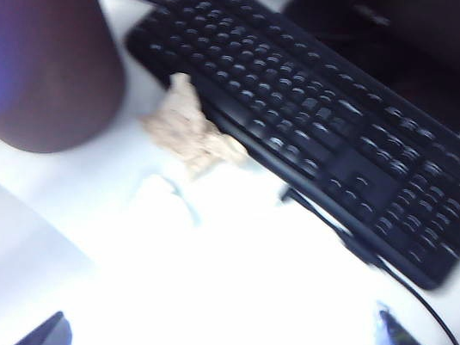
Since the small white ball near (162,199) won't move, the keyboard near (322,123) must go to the left in the image to meet it.
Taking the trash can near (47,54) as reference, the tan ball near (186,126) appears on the right side in the photo.
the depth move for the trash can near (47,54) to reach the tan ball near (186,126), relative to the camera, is farther
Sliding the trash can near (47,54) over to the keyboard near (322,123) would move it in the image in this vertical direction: down.
